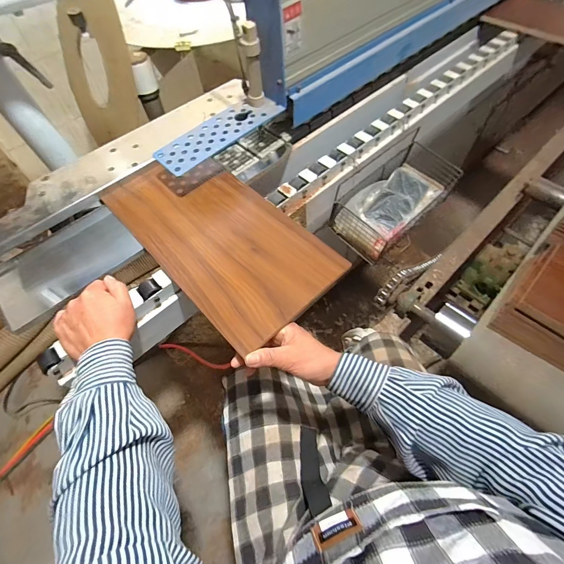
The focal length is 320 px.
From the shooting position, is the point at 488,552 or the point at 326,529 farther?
the point at 326,529

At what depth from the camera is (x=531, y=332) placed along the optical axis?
587 millimetres

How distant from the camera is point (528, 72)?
135.9 cm

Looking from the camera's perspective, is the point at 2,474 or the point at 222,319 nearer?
the point at 222,319

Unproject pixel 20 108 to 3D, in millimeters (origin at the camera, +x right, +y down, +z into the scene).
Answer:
(-454, -303, 554)

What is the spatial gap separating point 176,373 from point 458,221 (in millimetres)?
1644

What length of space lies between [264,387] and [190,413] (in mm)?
830

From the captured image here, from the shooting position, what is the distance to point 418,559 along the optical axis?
0.763ft

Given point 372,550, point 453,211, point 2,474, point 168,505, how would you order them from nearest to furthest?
1. point 372,550
2. point 168,505
3. point 2,474
4. point 453,211

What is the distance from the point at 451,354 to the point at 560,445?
0.34 metres

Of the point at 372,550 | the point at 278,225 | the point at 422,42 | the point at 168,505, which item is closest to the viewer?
the point at 372,550

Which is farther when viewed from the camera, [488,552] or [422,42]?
[422,42]

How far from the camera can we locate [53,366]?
40.8 centimetres

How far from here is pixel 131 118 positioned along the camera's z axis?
0.98 metres

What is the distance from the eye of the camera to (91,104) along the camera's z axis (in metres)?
1.10

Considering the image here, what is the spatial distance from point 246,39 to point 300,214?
275 mm

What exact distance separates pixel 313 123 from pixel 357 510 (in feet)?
2.04

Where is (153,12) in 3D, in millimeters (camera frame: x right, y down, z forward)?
(-406, -850, 1003)

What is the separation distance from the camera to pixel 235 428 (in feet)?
1.79

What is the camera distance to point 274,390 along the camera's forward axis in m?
0.58

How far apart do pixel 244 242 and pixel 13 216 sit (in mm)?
386

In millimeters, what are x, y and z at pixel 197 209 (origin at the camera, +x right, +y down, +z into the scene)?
(-137, -116, 513)

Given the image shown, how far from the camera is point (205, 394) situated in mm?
1278
